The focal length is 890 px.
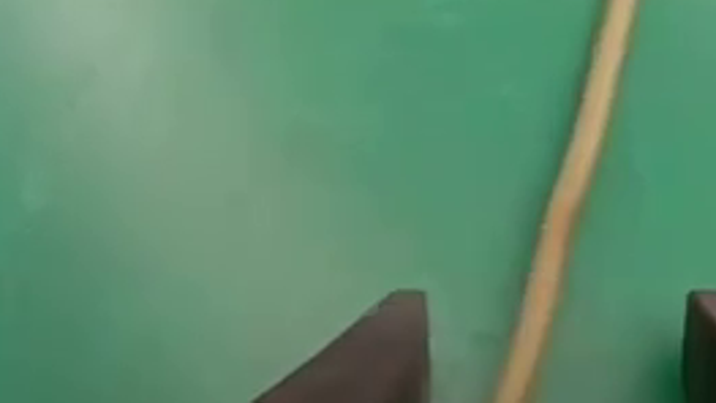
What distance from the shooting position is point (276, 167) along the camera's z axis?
119mm

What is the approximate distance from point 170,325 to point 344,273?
2.2cm

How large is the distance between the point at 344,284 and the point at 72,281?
34 millimetres

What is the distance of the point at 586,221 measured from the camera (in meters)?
0.112

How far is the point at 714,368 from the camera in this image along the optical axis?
0.091 meters

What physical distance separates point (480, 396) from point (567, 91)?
47 millimetres

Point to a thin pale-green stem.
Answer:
(586,137)

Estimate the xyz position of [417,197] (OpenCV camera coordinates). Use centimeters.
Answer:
(0.8, -0.1, 11.5)

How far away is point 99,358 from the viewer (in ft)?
0.354

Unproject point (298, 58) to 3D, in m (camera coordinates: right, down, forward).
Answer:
(-0.008, -0.021, 0.128)

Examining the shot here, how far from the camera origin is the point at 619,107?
12.1 cm

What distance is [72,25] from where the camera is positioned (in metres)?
0.136

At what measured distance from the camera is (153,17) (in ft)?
0.445

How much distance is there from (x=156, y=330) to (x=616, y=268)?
5.7 cm

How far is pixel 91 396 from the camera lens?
0.105m
